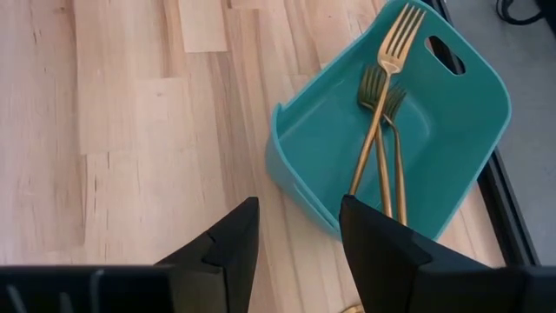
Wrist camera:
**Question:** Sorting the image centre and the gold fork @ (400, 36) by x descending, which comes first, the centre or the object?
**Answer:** The object.

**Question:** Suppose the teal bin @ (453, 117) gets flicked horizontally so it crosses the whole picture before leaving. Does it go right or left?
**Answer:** Left.

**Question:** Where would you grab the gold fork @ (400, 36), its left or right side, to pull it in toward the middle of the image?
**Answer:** Left.

